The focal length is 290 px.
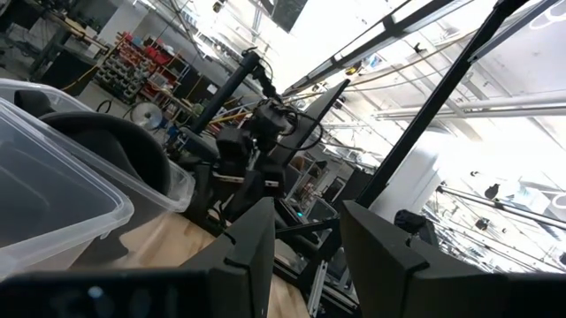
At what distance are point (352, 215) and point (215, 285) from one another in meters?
0.061

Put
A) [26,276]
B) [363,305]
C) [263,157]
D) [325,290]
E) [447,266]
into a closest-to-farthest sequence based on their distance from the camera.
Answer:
1. [26,276]
2. [447,266]
3. [363,305]
4. [263,157]
5. [325,290]

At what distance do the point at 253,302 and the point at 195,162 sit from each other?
0.495 metres

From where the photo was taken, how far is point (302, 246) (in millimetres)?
851

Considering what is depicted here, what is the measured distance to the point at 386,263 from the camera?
0.229ft

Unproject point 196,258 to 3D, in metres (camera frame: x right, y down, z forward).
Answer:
(-0.020, 0.022, 0.064)

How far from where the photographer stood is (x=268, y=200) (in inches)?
4.05

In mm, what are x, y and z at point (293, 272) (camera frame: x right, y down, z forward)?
(20, 287, 734)

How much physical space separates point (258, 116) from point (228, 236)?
0.459 meters

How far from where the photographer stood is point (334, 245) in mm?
769

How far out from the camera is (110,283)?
3.6 centimetres

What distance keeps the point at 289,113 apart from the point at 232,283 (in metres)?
0.515

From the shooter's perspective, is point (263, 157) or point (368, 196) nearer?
point (263, 157)

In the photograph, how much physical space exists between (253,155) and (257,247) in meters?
0.460

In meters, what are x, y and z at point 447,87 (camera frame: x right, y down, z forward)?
(0.413, -0.189, 0.726)

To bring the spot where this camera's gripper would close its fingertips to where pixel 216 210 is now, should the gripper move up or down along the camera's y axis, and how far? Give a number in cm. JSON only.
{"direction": "down", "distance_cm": 9.9}

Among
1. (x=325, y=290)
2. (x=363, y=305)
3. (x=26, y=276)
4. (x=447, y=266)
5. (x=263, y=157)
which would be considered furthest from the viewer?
(x=325, y=290)

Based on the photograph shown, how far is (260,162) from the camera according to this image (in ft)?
1.727

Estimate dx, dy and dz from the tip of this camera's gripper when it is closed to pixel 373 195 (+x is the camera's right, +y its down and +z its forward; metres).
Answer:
(0.224, 0.073, 0.650)

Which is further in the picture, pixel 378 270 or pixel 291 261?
pixel 291 261

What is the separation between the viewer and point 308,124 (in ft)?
3.291

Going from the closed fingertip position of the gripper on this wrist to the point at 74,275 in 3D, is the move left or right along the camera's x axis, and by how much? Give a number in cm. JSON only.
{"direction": "left", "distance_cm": 3.7}

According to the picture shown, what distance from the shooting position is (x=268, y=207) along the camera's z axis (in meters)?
0.098

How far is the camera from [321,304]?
70.3 cm

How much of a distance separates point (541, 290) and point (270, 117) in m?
0.502

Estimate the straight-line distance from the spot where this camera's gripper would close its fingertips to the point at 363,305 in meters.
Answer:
0.037

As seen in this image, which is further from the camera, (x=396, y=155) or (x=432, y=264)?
(x=396, y=155)
